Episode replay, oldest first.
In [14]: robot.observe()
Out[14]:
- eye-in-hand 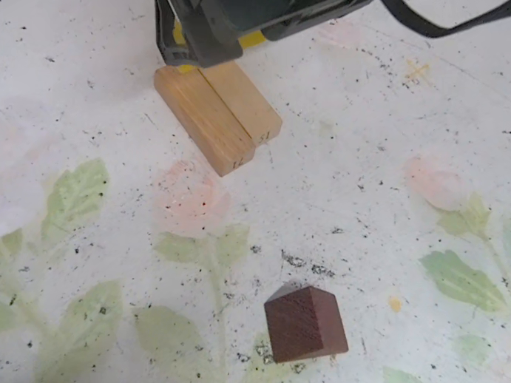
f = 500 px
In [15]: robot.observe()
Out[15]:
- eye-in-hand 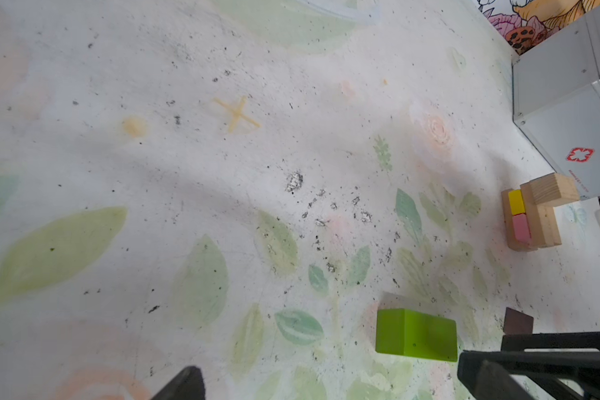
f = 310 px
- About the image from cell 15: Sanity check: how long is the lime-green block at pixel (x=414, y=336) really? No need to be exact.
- 66 millimeters.
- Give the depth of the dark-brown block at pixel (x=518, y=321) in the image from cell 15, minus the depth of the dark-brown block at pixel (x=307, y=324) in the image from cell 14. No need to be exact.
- 103 millimeters.
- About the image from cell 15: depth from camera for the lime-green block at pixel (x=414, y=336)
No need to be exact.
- 224 millimeters.
